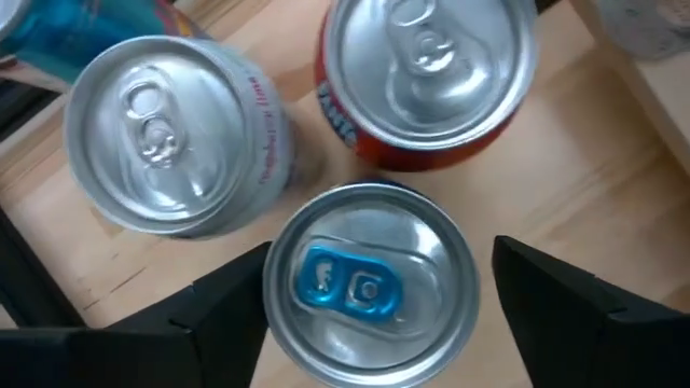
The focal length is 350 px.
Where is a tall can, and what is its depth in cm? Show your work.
Pixel: (178, 130)
Edge pixels: (168, 235), (189, 39)
Size in the image = sqrt((189 - 168)^2 + (235 - 39)^2) = 197 px
Physical size ≈ 5.2 cm
Distance = focal length * physical size / size in the image = 350 * 5.2 / 197 = 9.2 cm
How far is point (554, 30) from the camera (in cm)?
19.6
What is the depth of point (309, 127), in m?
0.208
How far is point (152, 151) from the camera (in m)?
0.087
